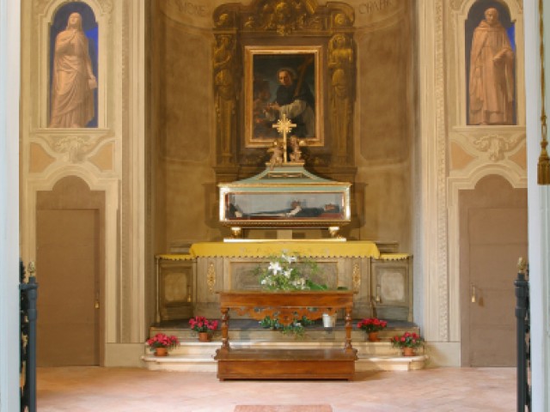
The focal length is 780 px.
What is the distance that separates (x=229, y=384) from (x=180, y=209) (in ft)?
12.8

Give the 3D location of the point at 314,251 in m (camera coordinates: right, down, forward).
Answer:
(0.58, 0.69, 11.65)

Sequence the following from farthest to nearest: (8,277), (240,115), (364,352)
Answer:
1. (240,115)
2. (364,352)
3. (8,277)

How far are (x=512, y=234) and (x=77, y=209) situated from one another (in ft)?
19.7

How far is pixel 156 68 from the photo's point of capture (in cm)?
1194

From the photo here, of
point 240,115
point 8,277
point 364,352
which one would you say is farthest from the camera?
point 240,115

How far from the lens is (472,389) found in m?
9.17

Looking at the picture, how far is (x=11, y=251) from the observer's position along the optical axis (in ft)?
16.4

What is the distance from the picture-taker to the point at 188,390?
29.9ft

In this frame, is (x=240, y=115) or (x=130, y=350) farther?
(x=240, y=115)

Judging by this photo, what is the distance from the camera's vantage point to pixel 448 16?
36.4 ft

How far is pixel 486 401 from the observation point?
27.9 ft

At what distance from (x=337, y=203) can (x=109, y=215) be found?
344cm

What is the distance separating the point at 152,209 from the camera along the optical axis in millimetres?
11293

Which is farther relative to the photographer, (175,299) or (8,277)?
(175,299)

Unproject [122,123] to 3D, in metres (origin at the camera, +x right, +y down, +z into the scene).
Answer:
(-2.13, -1.16, 10.91)

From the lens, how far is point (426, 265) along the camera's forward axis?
10925 mm

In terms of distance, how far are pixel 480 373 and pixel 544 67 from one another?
625 centimetres

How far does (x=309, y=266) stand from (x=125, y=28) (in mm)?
4338

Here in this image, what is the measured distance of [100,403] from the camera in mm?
8481

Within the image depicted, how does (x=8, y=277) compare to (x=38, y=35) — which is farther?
(x=38, y=35)

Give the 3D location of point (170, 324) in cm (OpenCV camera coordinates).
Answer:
(-151, 172, 1129)

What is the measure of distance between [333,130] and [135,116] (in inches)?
143
